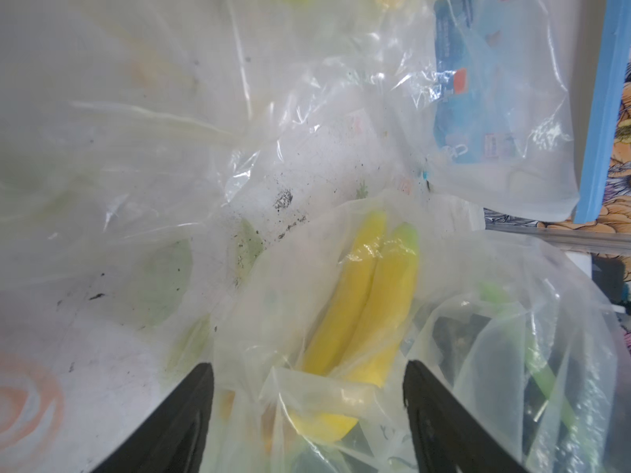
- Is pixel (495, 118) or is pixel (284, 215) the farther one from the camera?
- Pixel (495, 118).
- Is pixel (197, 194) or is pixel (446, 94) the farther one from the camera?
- Pixel (446, 94).
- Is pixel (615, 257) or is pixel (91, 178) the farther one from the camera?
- Pixel (615, 257).
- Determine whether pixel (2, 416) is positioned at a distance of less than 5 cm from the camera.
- Nope.
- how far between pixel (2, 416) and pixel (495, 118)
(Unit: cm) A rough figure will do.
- 43 cm.
